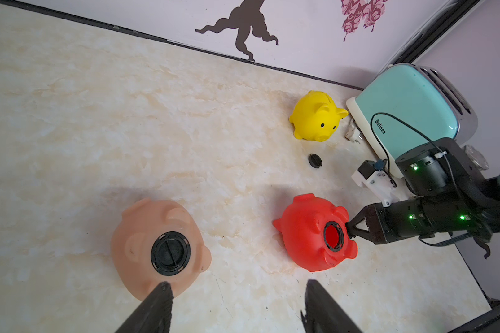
Q1. In this photo, which way should my eyes move to go from the red piggy bank at column 311, row 224 to the peach piggy bank at column 160, row 251, right or left?
A1. left

Q2. Starting at the red piggy bank at column 311, row 224 in the picture, which direction, right or left, leads horizontally to the peach piggy bank at column 160, row 251?
A2. left

